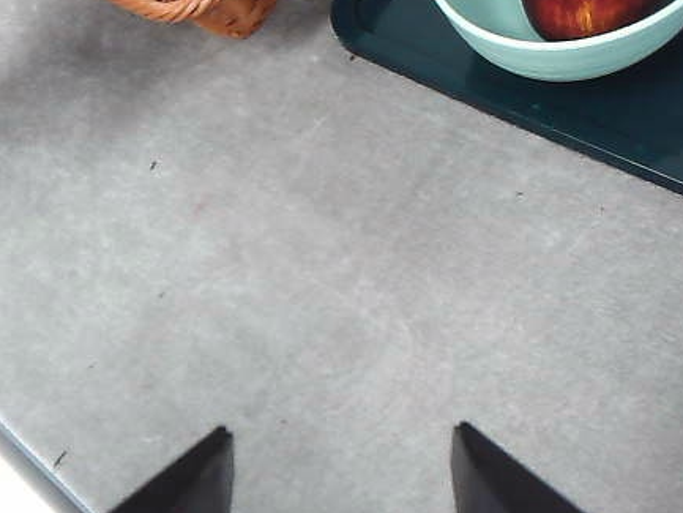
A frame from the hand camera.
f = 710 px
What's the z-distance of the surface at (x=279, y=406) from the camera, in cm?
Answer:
Approximately 31.1 cm
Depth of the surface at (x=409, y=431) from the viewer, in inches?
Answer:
Approximately 11.4 in
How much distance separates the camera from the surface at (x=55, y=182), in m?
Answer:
Approximately 0.407 m
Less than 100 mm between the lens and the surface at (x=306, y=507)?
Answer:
No
